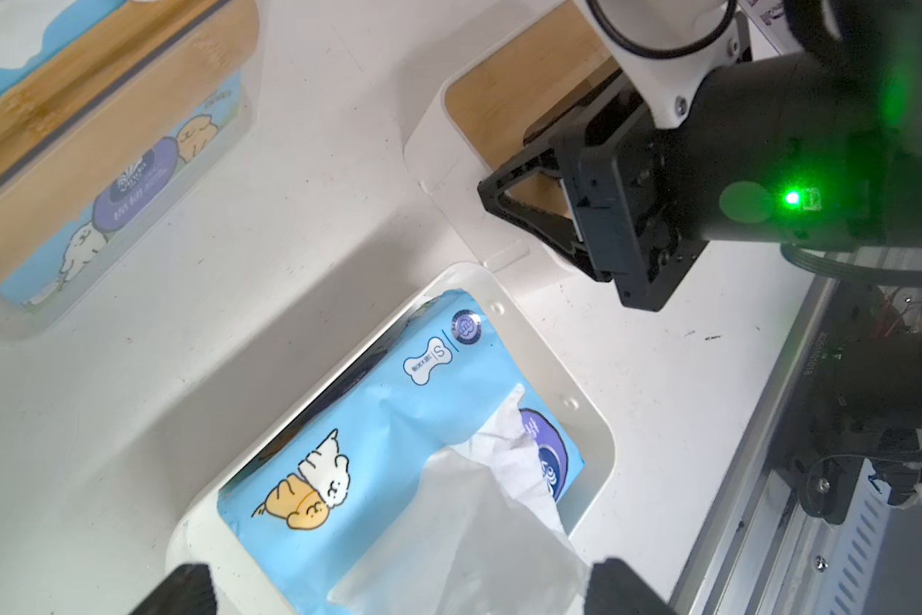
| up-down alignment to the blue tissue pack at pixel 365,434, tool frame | Down 4.0 cm |
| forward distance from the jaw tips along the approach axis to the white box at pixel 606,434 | 12.8 cm |
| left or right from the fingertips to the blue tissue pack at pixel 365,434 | Left |
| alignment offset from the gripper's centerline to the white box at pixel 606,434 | Right 10.2 cm, down 7.5 cm |
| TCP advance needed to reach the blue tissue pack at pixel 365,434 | 8.8 cm |
